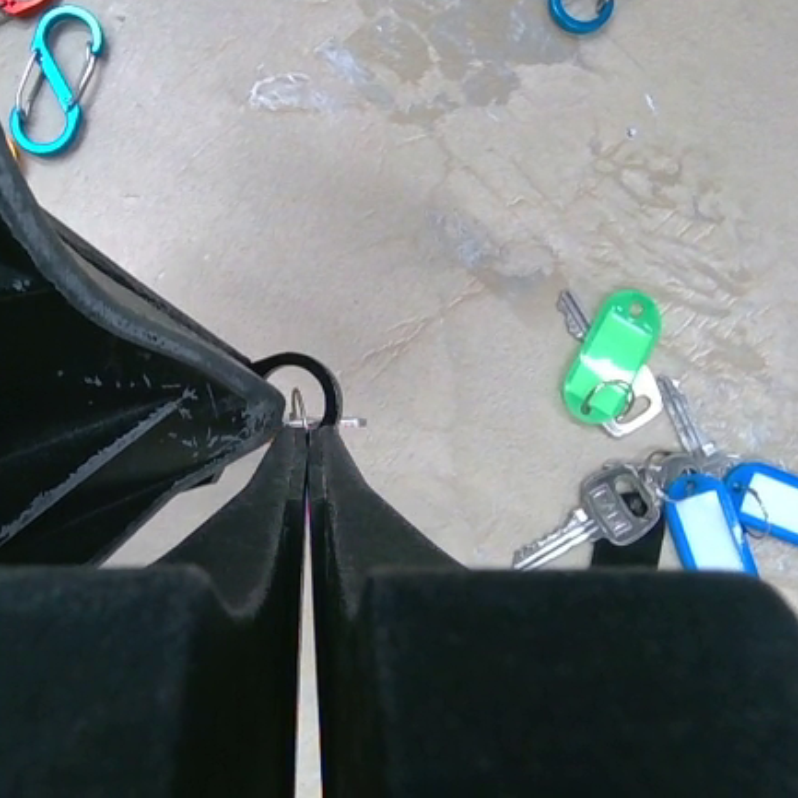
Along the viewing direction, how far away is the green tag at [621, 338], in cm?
~24.5 centimetres.
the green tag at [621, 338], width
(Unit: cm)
~2.1 centimetres.
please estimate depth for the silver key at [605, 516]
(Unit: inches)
~9.6 inches.
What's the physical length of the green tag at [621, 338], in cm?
~4.8 centimetres.
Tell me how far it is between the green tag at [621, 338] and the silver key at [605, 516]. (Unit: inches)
~2.4 inches.
